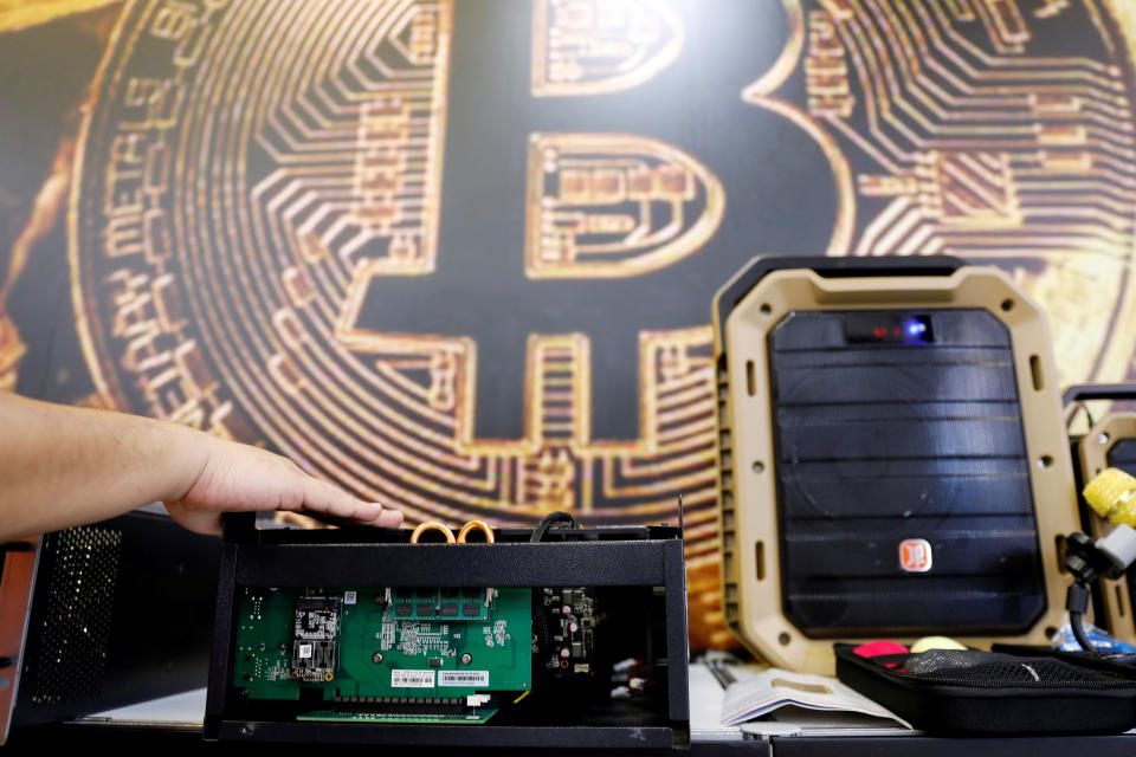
Operator: how far the white paper near (x=795, y=693) from the gold rugged case near (x=760, y=457)
In cm, please.
Robot: 29.2 centimeters.
Operator: the depth at the white paper in cm?
Robot: 75.7 centimeters.
Operator: How far does the gold rugged case near (x=760, y=457) lie from the point of view of this shot in cm?
Robot: 100.6 centimeters.
Operator: delta depth the spot at (x=580, y=299) vs the spot at (x=378, y=619) in cm?
Robot: 68.2 centimeters.
Operator: Estimate how far the open computer chassis near (x=450, y=569) lies from the motherboard near (x=383, y=651) in the physical scene. In cm, please.
Robot: 7.9 centimeters.
Operator: What's the length of the vector from the spot at (x=378, y=619) to the spot at (x=380, y=429) in cm?
Robot: 68.5 centimeters.
